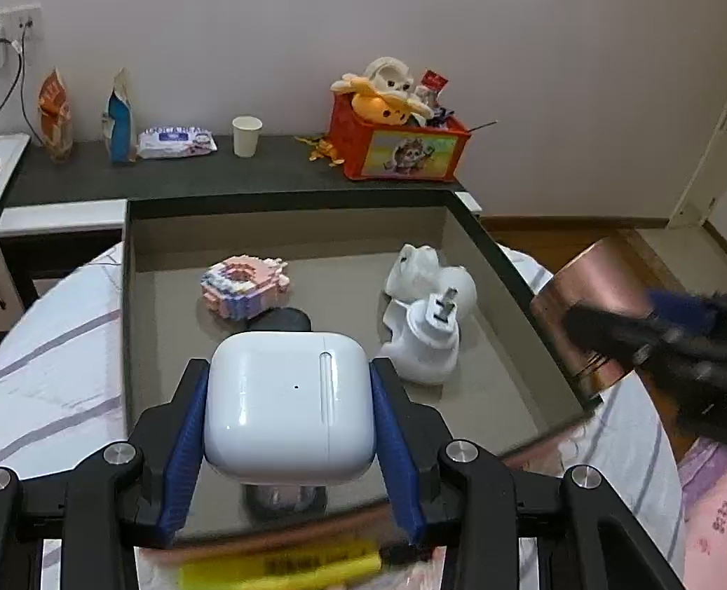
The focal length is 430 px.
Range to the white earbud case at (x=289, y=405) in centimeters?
10.1 centimeters
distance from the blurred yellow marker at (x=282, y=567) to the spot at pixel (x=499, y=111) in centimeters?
150.8 centimeters
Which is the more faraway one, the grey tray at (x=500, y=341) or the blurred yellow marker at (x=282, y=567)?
the grey tray
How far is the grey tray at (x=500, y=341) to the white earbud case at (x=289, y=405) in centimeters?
27.8 centimeters
